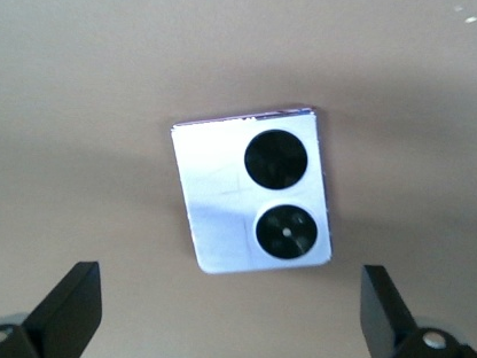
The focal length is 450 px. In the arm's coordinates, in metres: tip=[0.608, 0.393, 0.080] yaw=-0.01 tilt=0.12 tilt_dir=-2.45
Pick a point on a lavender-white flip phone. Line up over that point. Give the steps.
Lavender-white flip phone: at (251, 189)
Going straight down, the gripper lands at: (255, 201)
Gap right in the image: about -0.002 m
Gap up in the image: about 0.006 m
Image right, in the arm's axes = (cos(yaw), sin(yaw)) = (cos(-0.01), sin(-0.01)) = (1.000, -0.010)
Image up, in the arm's axes = (-sin(yaw), cos(yaw)) = (0.010, 1.000)
Move = gap right * image right + gap up * image up = -0.002 * (1.000, -0.010) + 0.006 * (0.010, 1.000) = (-0.002, 0.006) m
Target = tip + move = (0.608, 0.393) + (-0.002, 0.006) = (0.606, 0.399) m
Length of the move = sqrt((-0.002)^2 + 0.006^2) = 0.006 m
Lined up before moving (within 0.02 m)? 0.006 < 0.02, so yes
